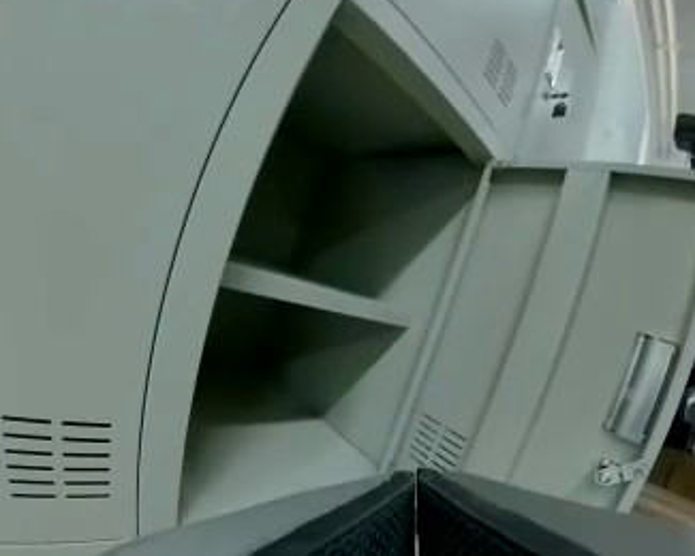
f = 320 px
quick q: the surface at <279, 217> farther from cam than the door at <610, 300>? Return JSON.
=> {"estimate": true}
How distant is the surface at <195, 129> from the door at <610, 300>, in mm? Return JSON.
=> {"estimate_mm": 359}
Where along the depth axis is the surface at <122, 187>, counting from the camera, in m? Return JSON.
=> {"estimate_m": 0.156}
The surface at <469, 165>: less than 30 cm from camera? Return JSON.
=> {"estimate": false}
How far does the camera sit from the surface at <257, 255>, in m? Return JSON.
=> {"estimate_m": 0.613}
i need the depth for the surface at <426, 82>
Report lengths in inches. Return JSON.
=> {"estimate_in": 10.6}
